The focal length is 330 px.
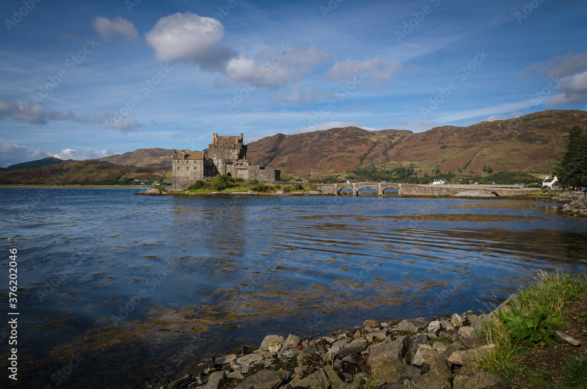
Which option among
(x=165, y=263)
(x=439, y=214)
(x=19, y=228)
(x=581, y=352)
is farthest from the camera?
(x=439, y=214)

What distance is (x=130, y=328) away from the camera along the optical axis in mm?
9883

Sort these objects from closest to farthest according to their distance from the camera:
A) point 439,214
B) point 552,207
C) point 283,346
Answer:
1. point 283,346
2. point 439,214
3. point 552,207

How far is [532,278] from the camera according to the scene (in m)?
14.3

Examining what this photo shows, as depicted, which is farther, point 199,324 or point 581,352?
point 199,324

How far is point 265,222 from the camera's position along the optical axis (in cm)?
3697

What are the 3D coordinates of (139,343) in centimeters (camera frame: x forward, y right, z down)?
(898, -420, 405)

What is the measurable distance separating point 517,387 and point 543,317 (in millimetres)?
2056

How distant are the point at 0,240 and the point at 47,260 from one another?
32.2ft

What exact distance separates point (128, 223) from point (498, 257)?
34.0 meters

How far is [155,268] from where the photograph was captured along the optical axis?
55.4 ft

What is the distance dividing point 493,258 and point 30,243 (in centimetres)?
3023

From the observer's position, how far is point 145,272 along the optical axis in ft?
52.7

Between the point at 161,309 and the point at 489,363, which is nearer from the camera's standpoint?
the point at 489,363

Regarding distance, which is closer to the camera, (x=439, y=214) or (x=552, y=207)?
(x=439, y=214)

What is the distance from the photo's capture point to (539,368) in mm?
5094

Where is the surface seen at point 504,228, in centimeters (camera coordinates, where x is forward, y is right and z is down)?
(3145, 2014, 328)

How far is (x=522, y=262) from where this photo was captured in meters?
17.8

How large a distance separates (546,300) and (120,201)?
81.5 meters

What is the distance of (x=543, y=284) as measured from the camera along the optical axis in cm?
862

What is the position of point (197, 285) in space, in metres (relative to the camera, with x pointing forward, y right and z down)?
(14.10, -4.11, 3.88)

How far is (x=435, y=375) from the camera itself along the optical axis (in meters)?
5.70

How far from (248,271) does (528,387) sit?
12981mm
